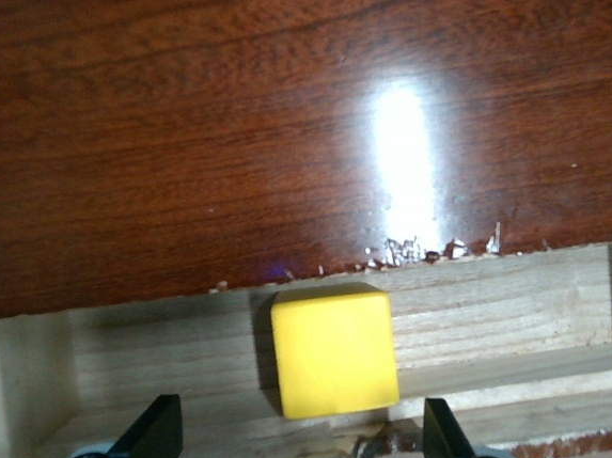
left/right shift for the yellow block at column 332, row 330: right: 11 mm
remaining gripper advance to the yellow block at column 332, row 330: 20 mm
